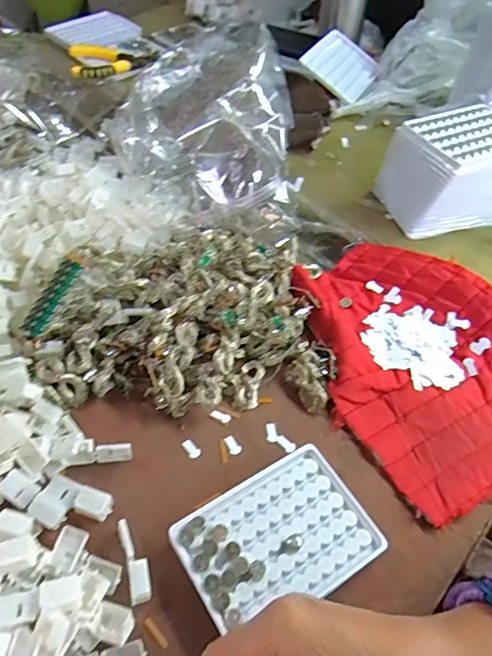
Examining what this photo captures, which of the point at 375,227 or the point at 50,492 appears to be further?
the point at 375,227

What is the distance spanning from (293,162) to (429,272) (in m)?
0.233

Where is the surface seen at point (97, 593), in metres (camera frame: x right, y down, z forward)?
(-0.099, 0.178, 0.333)

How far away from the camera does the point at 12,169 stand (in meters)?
0.623

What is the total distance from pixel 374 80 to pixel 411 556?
26.45 inches

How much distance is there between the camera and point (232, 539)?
35.6 centimetres

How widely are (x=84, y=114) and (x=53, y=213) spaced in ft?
0.948

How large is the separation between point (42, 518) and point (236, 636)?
19.8 cm

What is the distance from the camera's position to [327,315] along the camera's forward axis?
48.6cm

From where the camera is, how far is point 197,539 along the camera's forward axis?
13.97 inches

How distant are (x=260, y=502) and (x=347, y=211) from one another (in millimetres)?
342

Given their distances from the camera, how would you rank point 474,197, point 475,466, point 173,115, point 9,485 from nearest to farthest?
point 9,485
point 475,466
point 474,197
point 173,115

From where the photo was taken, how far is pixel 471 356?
48.7cm

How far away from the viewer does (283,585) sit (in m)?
0.340

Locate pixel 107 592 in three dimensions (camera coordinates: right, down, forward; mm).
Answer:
(-94, 181, 339)

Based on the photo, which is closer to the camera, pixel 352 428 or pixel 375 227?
pixel 352 428

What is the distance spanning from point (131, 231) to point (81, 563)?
33.2 centimetres

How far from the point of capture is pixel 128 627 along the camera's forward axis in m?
0.323

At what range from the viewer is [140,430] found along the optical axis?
1.418 ft

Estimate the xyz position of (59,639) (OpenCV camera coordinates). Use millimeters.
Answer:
(-116, 193, 308)

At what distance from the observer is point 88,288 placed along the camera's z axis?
0.486 m

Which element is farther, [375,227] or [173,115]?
[173,115]

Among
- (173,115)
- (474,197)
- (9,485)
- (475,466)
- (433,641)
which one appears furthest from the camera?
(173,115)
